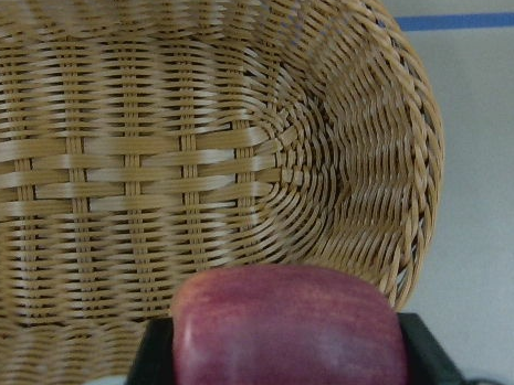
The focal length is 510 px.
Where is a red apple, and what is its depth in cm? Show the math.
Location: (278, 342)
Edge pixels: (174, 342), (402, 342)
Size in pixels = 402 - 174 = 228 px
True size ≈ 6.0 cm
Depth = focal length · true size / size in pixels = 510 · 6.0 / 228 = 13.4 cm
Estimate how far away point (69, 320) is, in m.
0.294
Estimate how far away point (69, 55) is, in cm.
30.9
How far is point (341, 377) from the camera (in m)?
0.126
